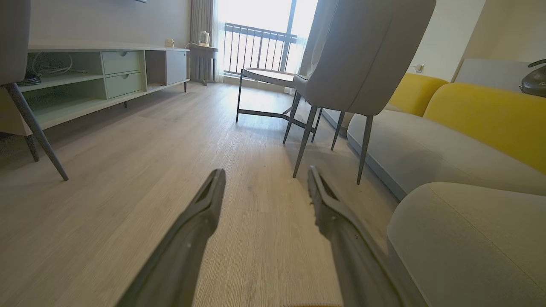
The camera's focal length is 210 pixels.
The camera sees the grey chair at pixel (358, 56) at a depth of 35.4 inches.
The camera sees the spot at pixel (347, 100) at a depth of 40.4 inches.
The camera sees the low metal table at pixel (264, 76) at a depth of 62.6 inches.
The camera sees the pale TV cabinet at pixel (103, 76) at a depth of 51.2 inches.
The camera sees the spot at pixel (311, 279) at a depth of 25.1 inches.
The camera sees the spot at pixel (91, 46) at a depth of 46.4 inches.
